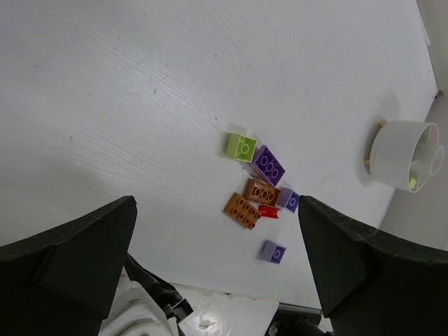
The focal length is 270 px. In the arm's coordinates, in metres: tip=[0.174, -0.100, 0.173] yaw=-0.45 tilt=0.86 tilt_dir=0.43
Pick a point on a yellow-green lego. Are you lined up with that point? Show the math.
Yellow-green lego: at (241, 147)
Where the gripper would land if lowered straight down: (121, 153)
Error right in the picture ≈ 0.144 m
Error up in the picture ≈ -0.006 m, ignoring height (the point only appears above the landing spot because of the viewpoint)
Picture right, in the arm's axes = (cos(yaw), sin(yaw)) = (cos(-0.45), sin(-0.45)) = (0.900, -0.435)
Picture up, in the arm's axes = (-sin(yaw), cos(yaw)) = (0.435, 0.900)
Move = error right · picture right + error up · picture up = 0.144 · (0.900, -0.435) + (-0.006) · (0.435, 0.900) = (0.127, -0.068) m
New position = tip + move = (0.174, -0.100) + (0.127, -0.068) = (0.301, -0.168) m
Length of the move = √(0.127² + (-0.068)²) = 0.144 m
Lined up (within 0.02 m)? 0.144 ≥ 0.02, so no
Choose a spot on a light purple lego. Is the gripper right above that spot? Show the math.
Light purple lego: at (273, 252)
Where the gripper would land if lowered straight down: (121, 153)
Error right in the picture ≈ 0.217 m
Error up in the picture ≈ -0.187 m
Picture right, in the arm's axes = (cos(yaw), sin(yaw)) = (cos(-0.45), sin(-0.45)) = (0.900, -0.435)
Picture up, in the arm's axes = (-sin(yaw), cos(yaw)) = (0.435, 0.900)
Move = error right · picture right + error up · picture up = 0.217 · (0.900, -0.435) + (-0.187) · (0.435, 0.900) = (0.114, -0.263) m
New position = tip + move = (0.174, -0.100) + (0.114, -0.263) = (0.288, -0.363) m
Length of the move = √(0.114² + (-0.263)²) = 0.287 m
Lined up (within 0.02 m)? 0.287 ≥ 0.02, so no
